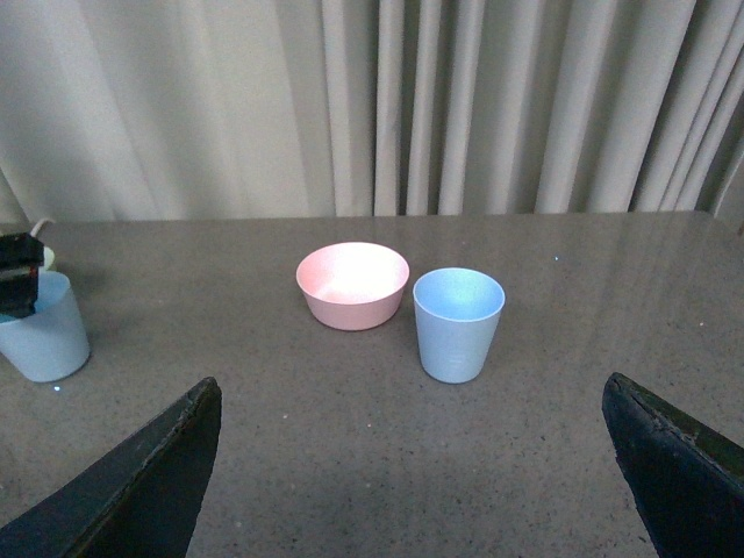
Test: the pink bowl width greater than 5cm? Yes or no? yes
What distance is the pink bowl from the camera at? [centimeters] Digits only. 55.3
